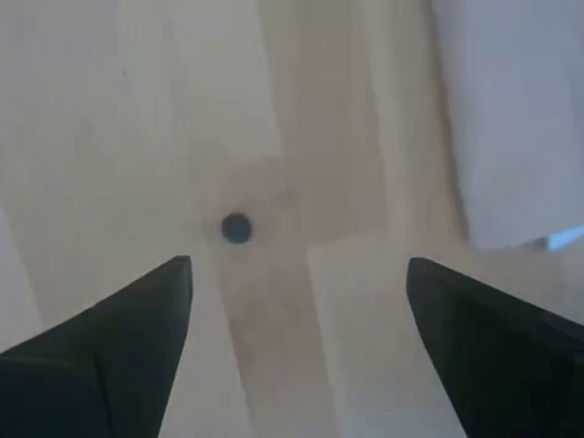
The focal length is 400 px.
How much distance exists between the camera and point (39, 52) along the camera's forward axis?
0.550 ft

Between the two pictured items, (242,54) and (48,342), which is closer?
(48,342)

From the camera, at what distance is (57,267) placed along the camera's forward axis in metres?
0.18

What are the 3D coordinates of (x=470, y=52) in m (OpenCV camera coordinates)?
(0.084, -0.079, 0.195)

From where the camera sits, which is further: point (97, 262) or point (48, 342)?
point (97, 262)

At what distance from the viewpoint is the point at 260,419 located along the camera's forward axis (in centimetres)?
22.1

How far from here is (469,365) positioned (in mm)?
83

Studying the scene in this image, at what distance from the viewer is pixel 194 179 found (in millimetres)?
191

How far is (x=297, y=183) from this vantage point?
201mm

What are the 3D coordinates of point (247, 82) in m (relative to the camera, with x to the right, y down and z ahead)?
(-0.022, -0.065, 0.188)

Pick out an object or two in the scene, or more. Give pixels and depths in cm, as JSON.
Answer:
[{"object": "dark berry", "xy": [237, 228], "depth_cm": 19.9}]

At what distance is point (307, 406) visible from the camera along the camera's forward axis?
0.23 m

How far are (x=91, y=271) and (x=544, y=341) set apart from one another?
0.610 ft

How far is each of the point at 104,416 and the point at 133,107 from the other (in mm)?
151

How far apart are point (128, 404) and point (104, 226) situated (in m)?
0.13

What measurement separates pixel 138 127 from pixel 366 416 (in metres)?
0.20

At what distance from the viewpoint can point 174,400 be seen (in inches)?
8.24

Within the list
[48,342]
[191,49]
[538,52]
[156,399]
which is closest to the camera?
[48,342]
